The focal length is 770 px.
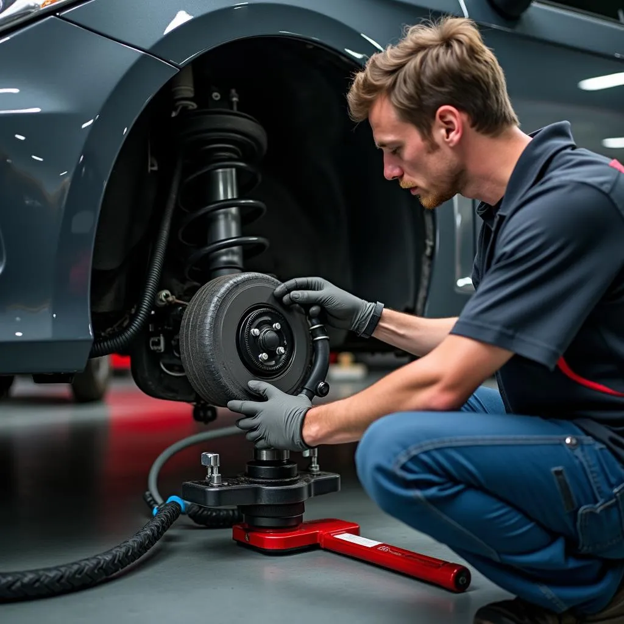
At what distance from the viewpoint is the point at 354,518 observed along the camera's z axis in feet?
6.09

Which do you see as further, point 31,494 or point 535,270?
point 31,494

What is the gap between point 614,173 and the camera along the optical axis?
1.12m

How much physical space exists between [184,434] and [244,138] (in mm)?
1834

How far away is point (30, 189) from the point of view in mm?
1386

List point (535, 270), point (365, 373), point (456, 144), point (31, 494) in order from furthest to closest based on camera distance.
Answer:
point (365, 373), point (31, 494), point (456, 144), point (535, 270)

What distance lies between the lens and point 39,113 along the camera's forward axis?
1.37m

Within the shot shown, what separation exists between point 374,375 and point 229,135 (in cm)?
553

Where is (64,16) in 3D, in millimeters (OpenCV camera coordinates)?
(-452, -541, 1400)

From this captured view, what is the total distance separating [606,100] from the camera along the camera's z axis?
2195 mm

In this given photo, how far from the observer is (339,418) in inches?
49.6

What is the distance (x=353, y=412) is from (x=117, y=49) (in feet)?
2.64

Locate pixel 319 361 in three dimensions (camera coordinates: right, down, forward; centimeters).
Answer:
(1, 11, 163)

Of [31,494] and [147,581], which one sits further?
[31,494]

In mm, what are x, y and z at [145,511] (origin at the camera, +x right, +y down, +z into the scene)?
(-416, 498, 1911)

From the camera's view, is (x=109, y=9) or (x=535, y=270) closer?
(x=535, y=270)

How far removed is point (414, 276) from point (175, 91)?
0.77 meters

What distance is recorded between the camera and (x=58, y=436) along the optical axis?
10.8 feet

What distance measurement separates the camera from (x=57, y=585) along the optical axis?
130 centimetres

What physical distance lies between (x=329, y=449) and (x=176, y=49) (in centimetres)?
180

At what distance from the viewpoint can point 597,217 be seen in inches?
42.7

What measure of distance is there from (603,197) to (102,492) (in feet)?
5.31

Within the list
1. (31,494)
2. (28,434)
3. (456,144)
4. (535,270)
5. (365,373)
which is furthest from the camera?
(365,373)
